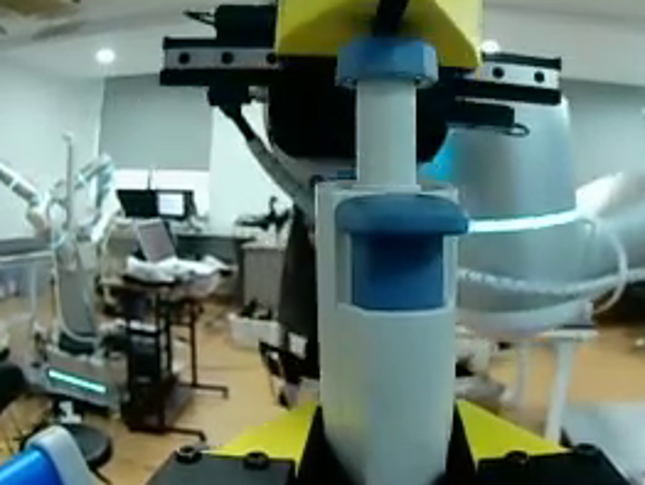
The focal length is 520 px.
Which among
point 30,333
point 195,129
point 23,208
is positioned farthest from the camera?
point 195,129

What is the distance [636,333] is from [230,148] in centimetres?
463.1

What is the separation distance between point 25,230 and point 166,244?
3.15 metres

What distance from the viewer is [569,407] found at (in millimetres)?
2472

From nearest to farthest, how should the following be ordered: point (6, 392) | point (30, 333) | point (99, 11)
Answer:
point (6, 392), point (30, 333), point (99, 11)

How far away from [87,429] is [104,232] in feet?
5.46

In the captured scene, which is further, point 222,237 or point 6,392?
point 222,237

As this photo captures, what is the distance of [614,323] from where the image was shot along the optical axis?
467.3 centimetres

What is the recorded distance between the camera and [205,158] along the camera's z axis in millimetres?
5767

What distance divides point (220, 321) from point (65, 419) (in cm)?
246.6

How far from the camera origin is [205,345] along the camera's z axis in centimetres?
388.9

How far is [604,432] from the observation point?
6.908 ft

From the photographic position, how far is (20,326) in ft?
11.44

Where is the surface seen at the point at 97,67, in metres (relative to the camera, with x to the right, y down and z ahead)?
(-2.656, -1.960, 5.425)

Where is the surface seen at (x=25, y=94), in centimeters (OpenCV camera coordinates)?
(-327.6, -152.8, 487.9)

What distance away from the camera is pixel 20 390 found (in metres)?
1.50

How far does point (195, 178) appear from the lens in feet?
19.06

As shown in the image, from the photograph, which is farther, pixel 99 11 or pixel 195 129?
pixel 195 129

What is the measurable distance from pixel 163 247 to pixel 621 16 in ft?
11.57

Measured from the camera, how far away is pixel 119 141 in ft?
19.71

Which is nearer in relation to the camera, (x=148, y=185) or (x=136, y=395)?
(x=136, y=395)

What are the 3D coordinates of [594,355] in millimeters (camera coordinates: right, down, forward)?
(2116, 929, 3665)

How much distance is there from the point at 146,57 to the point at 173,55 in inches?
219.00
